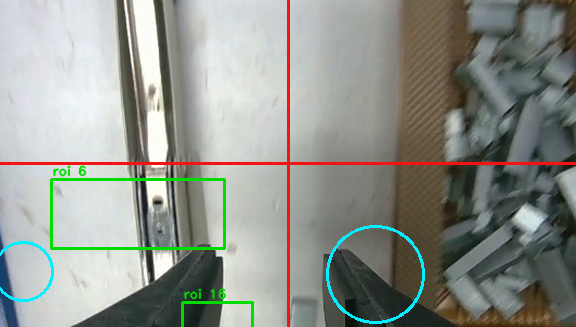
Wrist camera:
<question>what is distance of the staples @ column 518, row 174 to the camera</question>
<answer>22.7 centimetres</answer>
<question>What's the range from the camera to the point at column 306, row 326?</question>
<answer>24.5 centimetres</answer>
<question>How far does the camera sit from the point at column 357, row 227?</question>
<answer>24.3 centimetres</answer>
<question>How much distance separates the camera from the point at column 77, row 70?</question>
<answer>23.7 centimetres</answer>
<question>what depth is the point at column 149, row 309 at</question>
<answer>8.8 centimetres</answer>
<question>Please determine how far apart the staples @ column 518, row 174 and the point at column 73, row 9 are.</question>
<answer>23.1 centimetres</answer>
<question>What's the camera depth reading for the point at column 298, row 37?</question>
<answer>23.8 centimetres</answer>
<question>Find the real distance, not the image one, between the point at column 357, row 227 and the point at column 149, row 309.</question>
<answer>16.7 centimetres</answer>
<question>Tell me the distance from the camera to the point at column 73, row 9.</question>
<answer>23.5 centimetres</answer>
